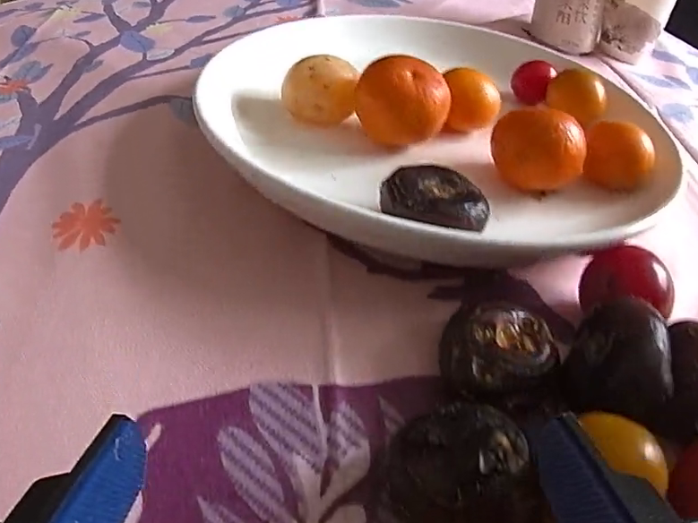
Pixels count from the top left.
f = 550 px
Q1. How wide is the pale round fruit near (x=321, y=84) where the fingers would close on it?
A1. 3.8 cm

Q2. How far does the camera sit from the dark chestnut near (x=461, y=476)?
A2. 13.0 cm

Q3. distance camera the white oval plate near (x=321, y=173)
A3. 25.1 cm

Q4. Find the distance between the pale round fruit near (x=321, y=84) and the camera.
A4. 26.5 cm

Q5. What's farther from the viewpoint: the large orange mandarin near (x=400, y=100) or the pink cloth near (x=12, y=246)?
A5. the large orange mandarin

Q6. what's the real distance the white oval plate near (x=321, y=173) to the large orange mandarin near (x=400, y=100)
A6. 5.2 cm

